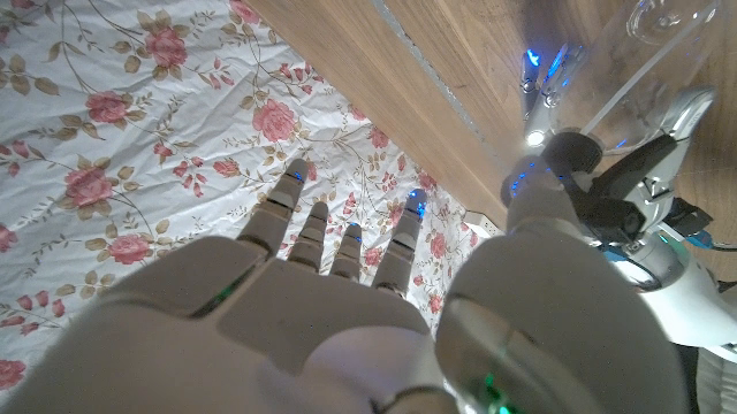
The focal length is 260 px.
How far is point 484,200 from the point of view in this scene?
792 mm

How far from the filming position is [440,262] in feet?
2.710

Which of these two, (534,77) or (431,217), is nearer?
(534,77)

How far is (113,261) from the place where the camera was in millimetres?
417

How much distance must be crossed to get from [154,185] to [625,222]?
58.1 centimetres

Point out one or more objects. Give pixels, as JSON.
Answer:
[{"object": "sprayer", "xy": [622, 194]}]

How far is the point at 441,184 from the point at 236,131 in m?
0.578

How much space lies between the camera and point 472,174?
666 millimetres

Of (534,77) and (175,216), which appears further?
(175,216)

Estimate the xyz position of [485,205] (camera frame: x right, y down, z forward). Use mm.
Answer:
(356, -31, 815)

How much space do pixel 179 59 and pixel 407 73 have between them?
385 millimetres

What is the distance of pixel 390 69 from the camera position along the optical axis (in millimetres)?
449

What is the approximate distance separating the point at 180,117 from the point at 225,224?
0.189 meters

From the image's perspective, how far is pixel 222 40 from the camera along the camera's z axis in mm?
463

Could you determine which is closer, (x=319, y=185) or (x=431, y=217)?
(x=319, y=185)

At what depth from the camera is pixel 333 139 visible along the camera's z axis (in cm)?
61.2

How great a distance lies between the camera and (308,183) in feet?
1.912

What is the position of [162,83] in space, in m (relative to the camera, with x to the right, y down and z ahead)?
(-0.348, -0.203, 0.427)
